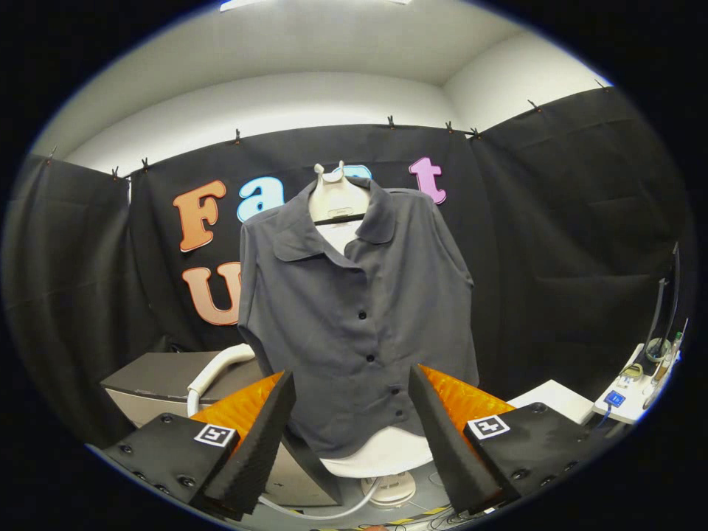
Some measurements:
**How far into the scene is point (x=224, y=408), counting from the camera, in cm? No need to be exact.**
~8 centimeters

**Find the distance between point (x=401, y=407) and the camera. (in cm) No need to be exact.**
~43 centimeters

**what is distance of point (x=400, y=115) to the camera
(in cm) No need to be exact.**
~123 centimeters

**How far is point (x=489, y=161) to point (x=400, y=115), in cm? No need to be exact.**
~64 centimeters

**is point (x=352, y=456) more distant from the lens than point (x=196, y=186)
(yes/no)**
no

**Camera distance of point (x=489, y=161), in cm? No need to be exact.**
~109 centimeters

